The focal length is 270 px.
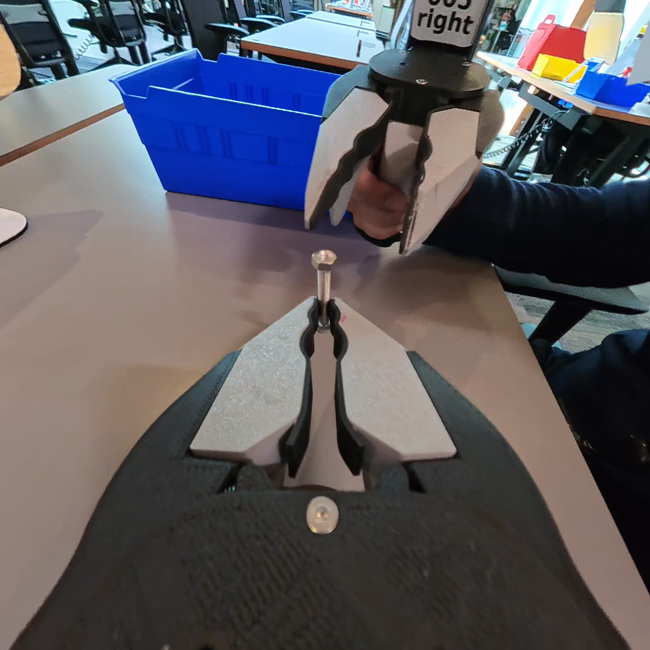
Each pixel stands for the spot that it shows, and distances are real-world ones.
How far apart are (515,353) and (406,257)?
14.4cm

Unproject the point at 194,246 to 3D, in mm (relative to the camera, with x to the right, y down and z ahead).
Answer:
(-130, -78, 272)

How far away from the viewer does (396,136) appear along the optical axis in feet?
0.590

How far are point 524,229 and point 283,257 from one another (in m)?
0.250

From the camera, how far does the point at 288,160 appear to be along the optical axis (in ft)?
0.935

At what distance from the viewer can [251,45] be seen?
4.470 ft

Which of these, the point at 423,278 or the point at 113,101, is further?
the point at 113,101

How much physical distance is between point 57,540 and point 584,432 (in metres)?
0.438

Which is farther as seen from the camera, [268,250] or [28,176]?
[28,176]

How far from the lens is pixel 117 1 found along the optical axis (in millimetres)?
2500

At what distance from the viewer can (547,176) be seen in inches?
94.08

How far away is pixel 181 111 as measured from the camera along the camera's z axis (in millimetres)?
254

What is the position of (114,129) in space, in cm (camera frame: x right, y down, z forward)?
(-32.7, -30.4, 42.3)

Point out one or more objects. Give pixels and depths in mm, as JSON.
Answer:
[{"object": "blue bin", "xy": [228, 141], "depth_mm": 273}, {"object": "grey table", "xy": [141, 281], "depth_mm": 234}]

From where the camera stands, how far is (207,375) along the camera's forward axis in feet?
0.280

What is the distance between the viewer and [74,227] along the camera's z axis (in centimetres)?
26.7

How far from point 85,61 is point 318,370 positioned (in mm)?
4805

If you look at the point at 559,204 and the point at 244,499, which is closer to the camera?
the point at 244,499
